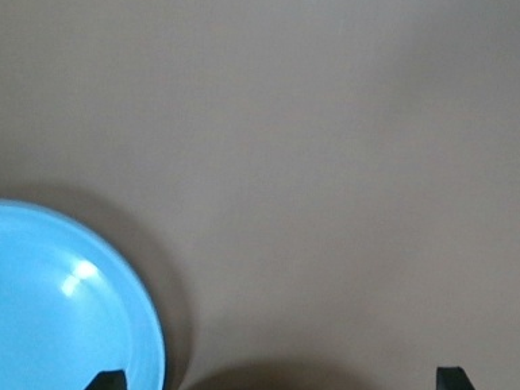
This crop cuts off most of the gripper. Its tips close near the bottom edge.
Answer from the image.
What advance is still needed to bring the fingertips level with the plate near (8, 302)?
169 mm
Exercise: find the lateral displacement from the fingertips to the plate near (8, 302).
186 mm to the left
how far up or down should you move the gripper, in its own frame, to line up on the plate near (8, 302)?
35 mm down
